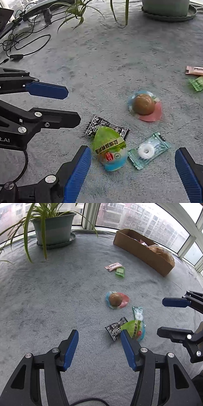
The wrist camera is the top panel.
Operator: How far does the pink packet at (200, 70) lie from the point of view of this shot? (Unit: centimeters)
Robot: 19.2cm.
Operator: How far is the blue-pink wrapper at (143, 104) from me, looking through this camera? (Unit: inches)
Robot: 7.1in.
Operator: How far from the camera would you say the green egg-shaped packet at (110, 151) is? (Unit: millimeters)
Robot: 153mm.
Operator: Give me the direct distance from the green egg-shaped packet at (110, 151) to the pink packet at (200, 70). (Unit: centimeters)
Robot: 17.6cm.
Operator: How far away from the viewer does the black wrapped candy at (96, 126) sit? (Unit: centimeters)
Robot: 18.7cm.
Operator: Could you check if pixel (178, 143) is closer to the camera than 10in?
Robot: Yes.
